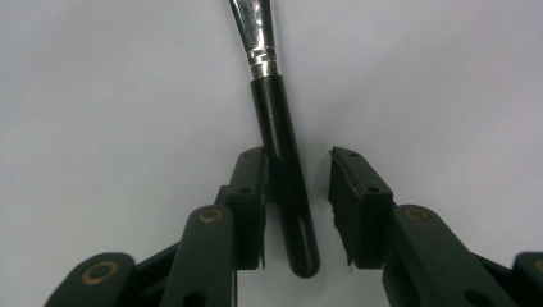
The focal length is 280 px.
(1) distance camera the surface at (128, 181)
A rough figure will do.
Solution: approx. 11 cm
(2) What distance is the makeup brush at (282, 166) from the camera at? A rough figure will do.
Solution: approx. 9 cm
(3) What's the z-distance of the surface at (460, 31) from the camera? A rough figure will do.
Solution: approx. 10 cm
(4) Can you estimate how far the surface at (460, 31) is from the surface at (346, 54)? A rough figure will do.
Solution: approx. 4 cm
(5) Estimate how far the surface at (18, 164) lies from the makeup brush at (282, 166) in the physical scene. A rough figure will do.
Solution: approx. 10 cm
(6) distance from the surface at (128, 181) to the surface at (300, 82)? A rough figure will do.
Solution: approx. 8 cm
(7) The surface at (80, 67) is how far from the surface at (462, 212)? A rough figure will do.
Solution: approx. 16 cm
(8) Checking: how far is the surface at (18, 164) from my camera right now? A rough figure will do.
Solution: approx. 10 cm
